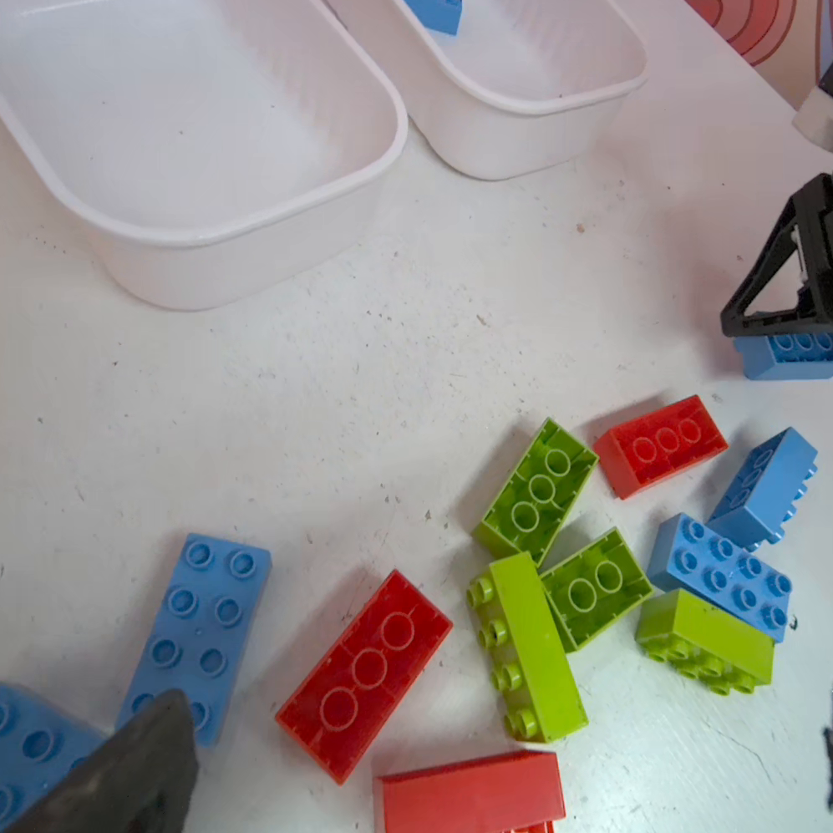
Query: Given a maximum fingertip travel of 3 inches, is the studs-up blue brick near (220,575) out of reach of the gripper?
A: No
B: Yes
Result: B
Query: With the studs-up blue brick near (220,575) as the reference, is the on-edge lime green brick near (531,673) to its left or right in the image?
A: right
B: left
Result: A
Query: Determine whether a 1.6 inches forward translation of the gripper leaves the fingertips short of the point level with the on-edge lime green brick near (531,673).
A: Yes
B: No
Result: A
